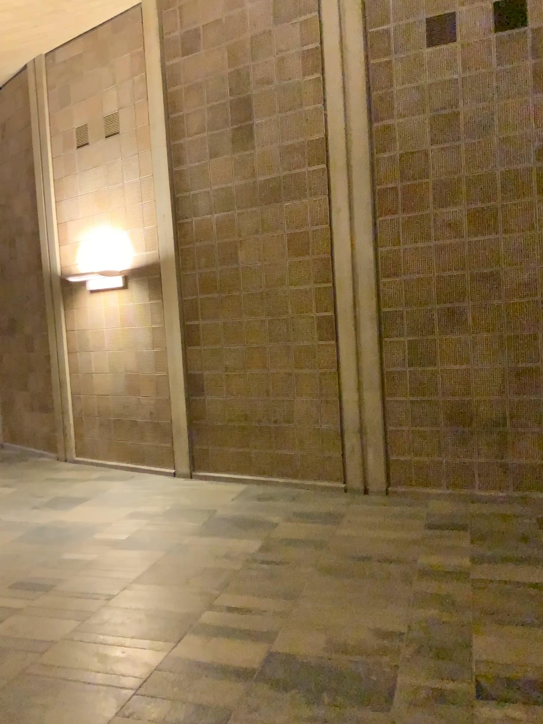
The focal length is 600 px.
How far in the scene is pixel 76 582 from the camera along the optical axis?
3.62 m

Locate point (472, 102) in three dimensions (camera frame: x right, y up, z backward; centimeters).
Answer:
(158, 198, -471)

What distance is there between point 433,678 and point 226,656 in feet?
2.99

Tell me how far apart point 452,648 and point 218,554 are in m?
1.71

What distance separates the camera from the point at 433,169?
4836 mm

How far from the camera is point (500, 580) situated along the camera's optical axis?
3.34 meters

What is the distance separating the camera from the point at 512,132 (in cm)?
458

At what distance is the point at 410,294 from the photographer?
4973 millimetres

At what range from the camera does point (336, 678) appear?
2.52m

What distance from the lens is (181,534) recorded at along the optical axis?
434cm

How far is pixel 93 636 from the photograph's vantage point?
2977mm

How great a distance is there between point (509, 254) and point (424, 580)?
2.59 m

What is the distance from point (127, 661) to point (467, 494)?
310 centimetres

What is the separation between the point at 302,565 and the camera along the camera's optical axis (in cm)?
370

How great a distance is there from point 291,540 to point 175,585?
95 cm

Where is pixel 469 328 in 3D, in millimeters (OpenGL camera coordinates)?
(1594, 208, -4805)

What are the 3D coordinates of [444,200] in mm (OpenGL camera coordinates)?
(1391, 1227, -4805)
